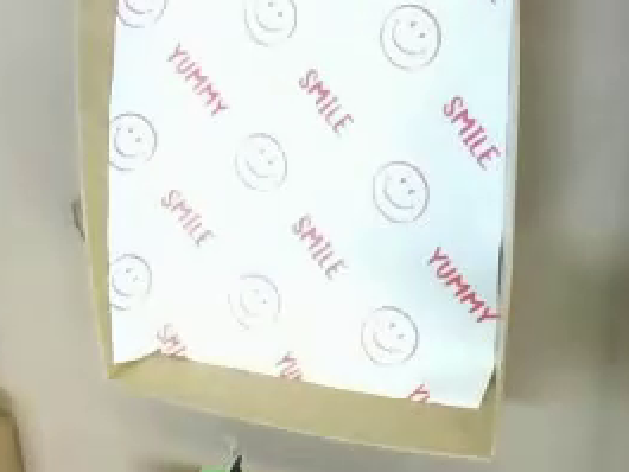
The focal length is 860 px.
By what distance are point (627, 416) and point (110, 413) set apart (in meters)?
0.19

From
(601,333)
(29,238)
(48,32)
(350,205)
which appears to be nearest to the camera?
(601,333)

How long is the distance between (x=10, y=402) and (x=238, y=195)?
159mm

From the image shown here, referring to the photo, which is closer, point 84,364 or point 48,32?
point 48,32

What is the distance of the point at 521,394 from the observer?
241 mm

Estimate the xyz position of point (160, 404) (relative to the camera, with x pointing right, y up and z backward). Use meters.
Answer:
(-0.057, -0.061, -0.309)

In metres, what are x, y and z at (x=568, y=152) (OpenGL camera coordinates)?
(0.066, 0.022, -0.217)

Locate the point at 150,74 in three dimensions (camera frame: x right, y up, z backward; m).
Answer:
(-0.053, 0.051, -0.270)

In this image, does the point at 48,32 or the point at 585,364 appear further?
the point at 48,32

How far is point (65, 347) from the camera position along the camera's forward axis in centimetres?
32.5

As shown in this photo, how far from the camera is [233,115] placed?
26.3 centimetres

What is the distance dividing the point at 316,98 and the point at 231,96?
30 mm

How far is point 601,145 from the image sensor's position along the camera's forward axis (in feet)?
0.70

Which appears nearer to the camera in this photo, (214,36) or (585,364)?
(585,364)

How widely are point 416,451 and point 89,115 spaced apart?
5.57 inches

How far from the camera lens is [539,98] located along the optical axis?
0.22 metres

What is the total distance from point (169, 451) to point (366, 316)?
0.10 meters

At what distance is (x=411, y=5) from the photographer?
0.748ft

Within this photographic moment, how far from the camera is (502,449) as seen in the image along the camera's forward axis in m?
0.25

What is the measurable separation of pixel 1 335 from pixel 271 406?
0.467 feet

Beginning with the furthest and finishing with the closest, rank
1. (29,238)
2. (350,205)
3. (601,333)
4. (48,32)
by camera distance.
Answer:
(29,238)
(48,32)
(350,205)
(601,333)

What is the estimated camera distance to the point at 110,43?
0.847ft

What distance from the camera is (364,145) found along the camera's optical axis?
0.24 meters
